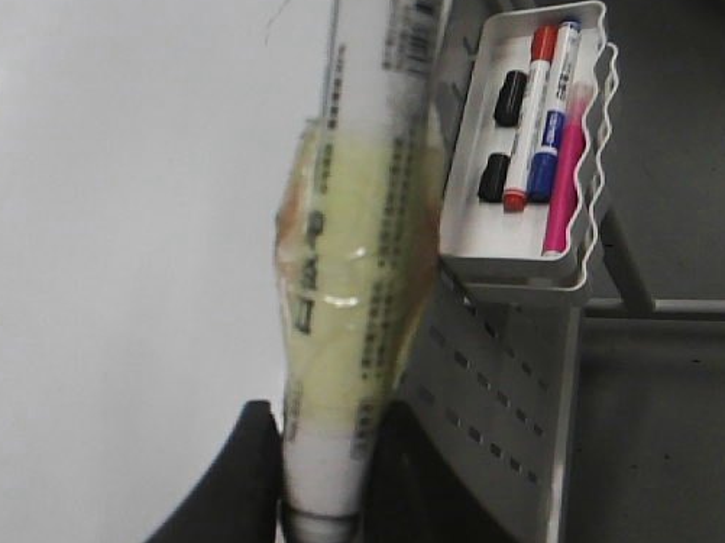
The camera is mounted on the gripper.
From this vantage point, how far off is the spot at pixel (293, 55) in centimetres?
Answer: 32.3
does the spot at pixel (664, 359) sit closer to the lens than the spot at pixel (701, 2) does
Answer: yes
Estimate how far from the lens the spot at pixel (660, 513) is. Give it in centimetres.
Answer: 99.7
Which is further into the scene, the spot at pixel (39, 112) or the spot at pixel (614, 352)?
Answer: spot at pixel (614, 352)
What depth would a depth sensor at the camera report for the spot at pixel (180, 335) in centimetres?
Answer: 27.2
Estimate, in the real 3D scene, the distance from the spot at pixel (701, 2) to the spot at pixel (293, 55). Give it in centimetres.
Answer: 122.1
